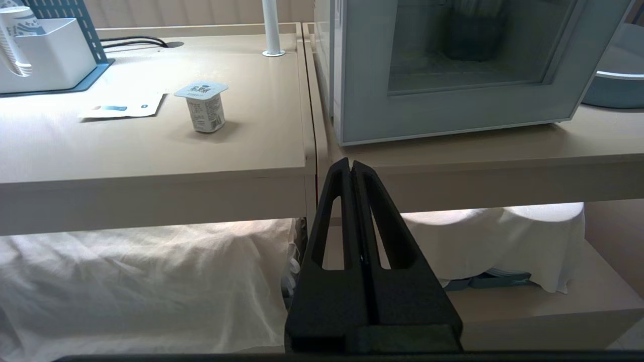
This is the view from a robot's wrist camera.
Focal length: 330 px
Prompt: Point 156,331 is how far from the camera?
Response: 30.5 inches

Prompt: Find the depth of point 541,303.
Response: 33.2 inches

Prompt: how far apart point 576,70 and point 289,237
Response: 23.7 inches

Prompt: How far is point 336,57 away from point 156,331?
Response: 29.2 inches

